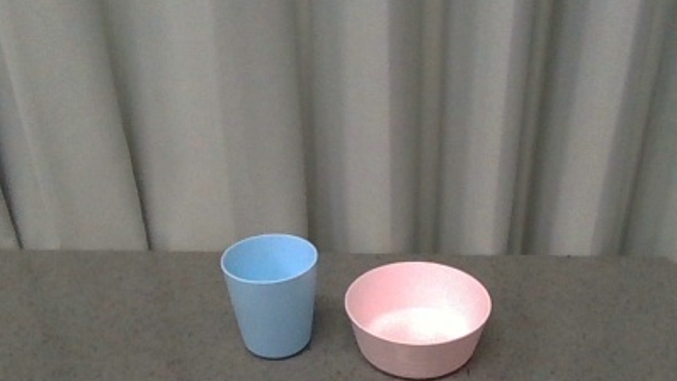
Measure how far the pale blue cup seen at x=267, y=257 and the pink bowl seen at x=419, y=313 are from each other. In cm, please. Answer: 14.5 cm.
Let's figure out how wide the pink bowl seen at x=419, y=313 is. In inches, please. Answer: 4.4 in.
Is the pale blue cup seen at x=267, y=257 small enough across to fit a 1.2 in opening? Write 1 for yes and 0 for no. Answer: 0
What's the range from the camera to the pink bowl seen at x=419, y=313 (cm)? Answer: 61.3 cm.
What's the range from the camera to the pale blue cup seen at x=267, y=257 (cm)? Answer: 58.6 cm.
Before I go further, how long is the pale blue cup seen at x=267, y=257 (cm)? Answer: 10.5 cm.
